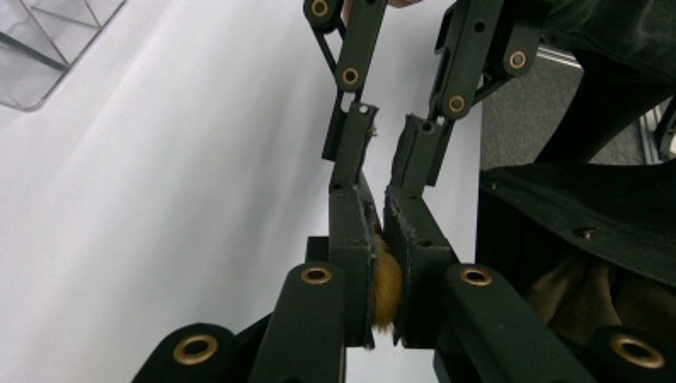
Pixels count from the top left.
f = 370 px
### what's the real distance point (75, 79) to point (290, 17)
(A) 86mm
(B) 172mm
B

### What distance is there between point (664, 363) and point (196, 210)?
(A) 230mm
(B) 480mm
A

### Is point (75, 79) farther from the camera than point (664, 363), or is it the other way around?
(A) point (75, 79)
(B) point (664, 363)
A

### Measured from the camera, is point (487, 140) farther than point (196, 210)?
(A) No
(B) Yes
B

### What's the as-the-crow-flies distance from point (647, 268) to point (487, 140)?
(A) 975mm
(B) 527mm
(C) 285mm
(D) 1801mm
A

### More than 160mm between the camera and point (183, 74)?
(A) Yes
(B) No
A

